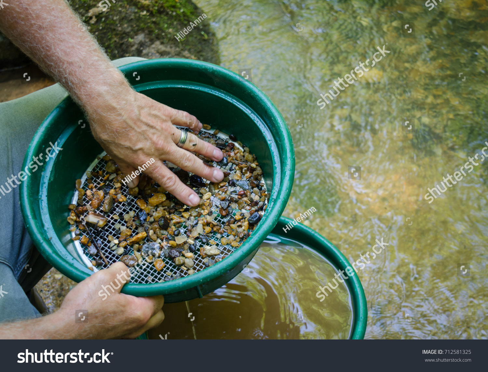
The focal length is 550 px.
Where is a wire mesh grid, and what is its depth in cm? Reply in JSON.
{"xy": [131, 205], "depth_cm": 73.9}
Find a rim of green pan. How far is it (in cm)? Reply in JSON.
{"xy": [197, 277], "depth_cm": 60.8}
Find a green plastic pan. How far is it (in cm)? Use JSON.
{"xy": [176, 93], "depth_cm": 76.1}
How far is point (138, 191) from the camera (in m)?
0.744
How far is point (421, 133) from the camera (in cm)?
107.5
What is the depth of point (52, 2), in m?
0.661
